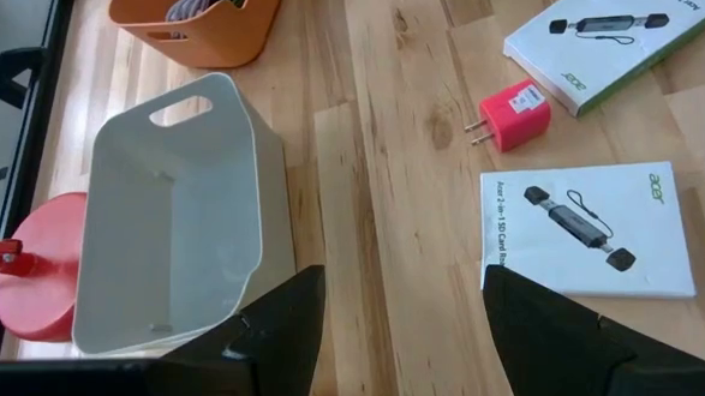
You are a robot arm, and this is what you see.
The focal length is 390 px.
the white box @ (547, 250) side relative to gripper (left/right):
Right
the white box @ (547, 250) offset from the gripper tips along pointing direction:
0.133m
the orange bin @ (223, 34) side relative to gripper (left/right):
Left
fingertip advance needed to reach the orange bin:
0.309m
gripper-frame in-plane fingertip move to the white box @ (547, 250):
Right: 0.099m / down: 0.050m
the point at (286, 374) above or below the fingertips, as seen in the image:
Below
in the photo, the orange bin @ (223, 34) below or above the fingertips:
Above
